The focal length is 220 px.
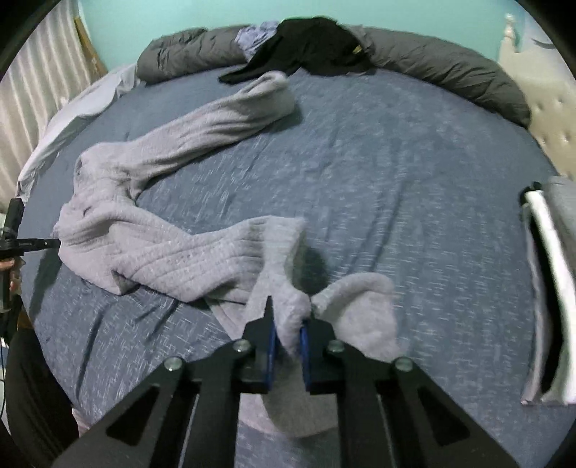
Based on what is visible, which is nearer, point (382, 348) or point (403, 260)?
point (382, 348)

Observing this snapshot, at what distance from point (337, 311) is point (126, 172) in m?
0.410

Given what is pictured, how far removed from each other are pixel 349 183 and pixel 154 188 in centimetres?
32.0

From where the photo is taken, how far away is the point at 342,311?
0.146 metres

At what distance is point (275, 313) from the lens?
10.4 cm

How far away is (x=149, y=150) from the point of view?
33.7 cm

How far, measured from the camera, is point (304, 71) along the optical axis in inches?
22.12

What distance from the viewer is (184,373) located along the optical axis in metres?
0.061

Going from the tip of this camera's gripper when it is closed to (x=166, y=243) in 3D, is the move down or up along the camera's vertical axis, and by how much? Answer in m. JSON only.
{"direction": "up", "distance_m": 0.040}

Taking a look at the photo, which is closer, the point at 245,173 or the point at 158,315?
the point at 158,315

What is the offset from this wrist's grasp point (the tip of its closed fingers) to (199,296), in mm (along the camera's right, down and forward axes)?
(-89, 13, 78)

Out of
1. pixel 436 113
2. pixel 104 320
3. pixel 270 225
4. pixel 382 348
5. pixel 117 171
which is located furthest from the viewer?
pixel 436 113

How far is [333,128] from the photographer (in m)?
0.363

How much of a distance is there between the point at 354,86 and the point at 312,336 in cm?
64.5

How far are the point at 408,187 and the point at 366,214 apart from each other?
0.090m

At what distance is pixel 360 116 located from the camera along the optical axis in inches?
15.11

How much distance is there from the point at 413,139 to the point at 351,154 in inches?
6.04

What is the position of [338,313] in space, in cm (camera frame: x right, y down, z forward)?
(3.6, 4.6, 14.5)

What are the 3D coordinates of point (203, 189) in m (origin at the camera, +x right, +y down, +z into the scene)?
(-0.127, -0.087, 0.312)

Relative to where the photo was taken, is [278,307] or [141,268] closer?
[278,307]

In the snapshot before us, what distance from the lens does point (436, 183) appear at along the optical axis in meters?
0.280

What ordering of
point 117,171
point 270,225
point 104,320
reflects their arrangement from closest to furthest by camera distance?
point 270,225 → point 104,320 → point 117,171

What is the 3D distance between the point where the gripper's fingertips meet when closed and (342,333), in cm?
4.2

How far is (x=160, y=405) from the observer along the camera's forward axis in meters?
0.044

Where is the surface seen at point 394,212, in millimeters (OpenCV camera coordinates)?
(139, -44, 261)

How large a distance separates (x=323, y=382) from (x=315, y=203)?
23.8 cm

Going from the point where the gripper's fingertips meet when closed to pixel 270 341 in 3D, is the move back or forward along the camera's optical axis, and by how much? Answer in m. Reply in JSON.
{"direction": "back", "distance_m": 0.045}
